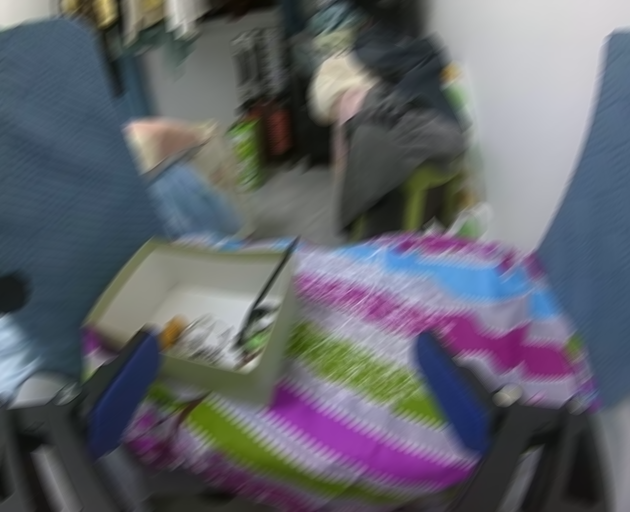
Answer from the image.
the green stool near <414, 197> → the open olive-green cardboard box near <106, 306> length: 77.0 cm.
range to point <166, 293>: 47.2 cm.
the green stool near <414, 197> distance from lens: 80.3 cm.
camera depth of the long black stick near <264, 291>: 38.7 cm.
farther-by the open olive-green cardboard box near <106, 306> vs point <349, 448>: 4.9 cm.
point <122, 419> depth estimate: 6.9 cm.
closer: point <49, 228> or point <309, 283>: Point <49, 228>.
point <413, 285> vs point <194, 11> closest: Point <413, 285>.
